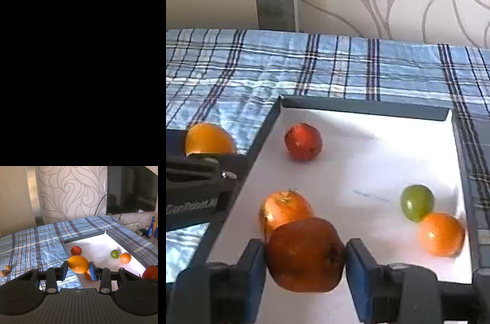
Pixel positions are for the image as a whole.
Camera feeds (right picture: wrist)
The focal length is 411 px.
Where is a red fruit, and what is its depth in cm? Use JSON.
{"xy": [303, 142], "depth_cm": 36.5}
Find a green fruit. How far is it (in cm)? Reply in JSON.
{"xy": [416, 203], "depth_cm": 29.7}
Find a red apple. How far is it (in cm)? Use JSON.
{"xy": [305, 254], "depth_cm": 12.9}
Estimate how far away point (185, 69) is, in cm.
55.1
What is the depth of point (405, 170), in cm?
35.7
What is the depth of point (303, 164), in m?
0.374
